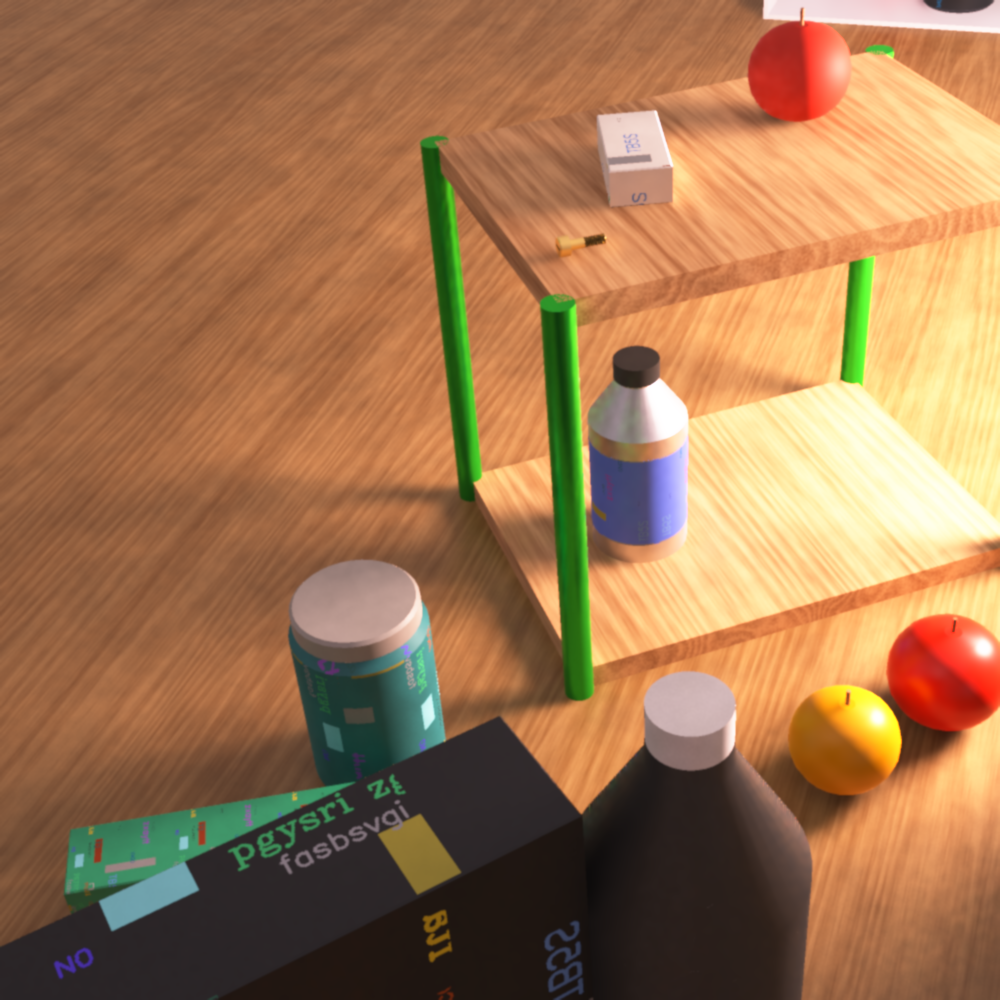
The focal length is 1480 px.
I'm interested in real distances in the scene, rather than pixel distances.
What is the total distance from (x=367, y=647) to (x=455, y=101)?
3.451 ft

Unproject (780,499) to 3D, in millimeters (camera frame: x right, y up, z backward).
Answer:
(198, 0, -1046)

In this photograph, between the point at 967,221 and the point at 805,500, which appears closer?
the point at 967,221

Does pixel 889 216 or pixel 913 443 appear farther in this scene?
pixel 913 443

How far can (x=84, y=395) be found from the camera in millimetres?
1255

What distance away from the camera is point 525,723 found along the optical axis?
0.915 meters

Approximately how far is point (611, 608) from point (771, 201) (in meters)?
0.284

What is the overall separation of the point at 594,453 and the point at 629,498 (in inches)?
1.47

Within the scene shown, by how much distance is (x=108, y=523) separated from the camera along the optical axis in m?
1.109

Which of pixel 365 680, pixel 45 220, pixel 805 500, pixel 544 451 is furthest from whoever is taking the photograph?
pixel 45 220

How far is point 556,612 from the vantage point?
969mm

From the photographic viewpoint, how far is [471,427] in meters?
1.060

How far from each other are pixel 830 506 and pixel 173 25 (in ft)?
4.315

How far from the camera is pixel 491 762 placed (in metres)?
0.505

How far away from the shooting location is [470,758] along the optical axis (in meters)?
0.508

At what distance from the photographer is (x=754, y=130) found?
3.001 feet

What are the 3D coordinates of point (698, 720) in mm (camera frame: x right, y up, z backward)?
(64, -72, -482)

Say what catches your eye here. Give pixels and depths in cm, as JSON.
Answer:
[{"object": "box", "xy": [634, 159], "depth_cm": 84.2}, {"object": "bottle", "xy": [638, 462], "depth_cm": 95.1}]
